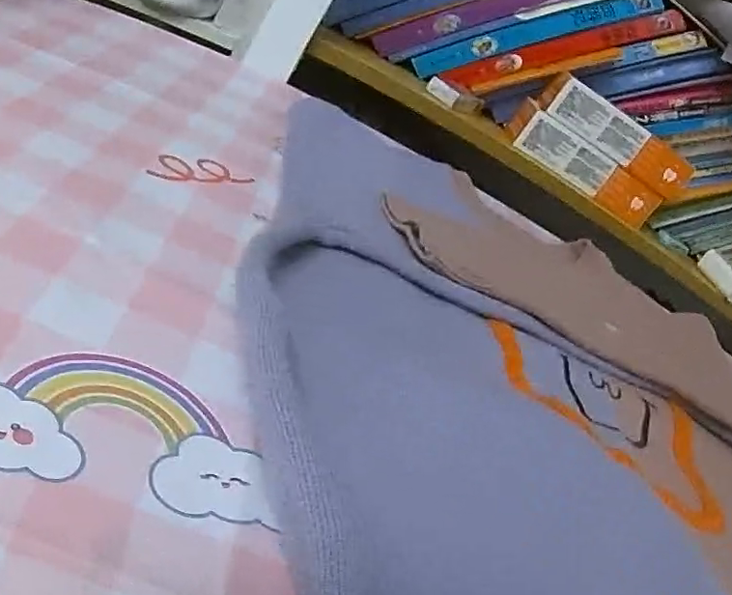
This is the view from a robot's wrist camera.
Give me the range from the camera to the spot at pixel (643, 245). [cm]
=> 62.7 centimeters
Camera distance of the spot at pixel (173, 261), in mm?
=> 267 millimeters
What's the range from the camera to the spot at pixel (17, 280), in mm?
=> 214 millimeters
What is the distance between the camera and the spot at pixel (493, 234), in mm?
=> 454 millimeters
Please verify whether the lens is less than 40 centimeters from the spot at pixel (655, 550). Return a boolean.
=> true
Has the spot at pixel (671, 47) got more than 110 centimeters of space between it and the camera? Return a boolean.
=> false
